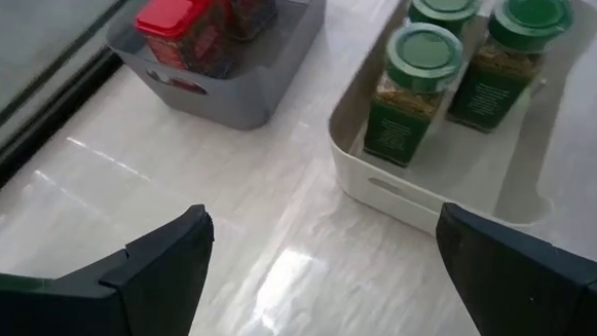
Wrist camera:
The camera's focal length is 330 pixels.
Tell me which of point column 203, row 173 and the shallow white plastic tray located at column 368, row 187 is more distant from the lens.
A. point column 203, row 173 B. the shallow white plastic tray located at column 368, row 187

A

Which of these is closer to the viewer: point column 343, row 22 or point column 529, row 96?
A. point column 343, row 22 B. point column 529, row 96

B

Find the depth of point column 309, row 31.
A. 12 centimetres B. 7 centimetres C. 33 centimetres D. 20 centimetres

C

What is the distance between point column 309, row 31 and the shallow white plastic tray located at column 368, row 187, measured point to point?
A. 39 centimetres B. 18 centimetres C. 85 centimetres

B

Given 10 centimetres, is point column 302, row 267 nearer the camera than that?
A. No B. Yes

A

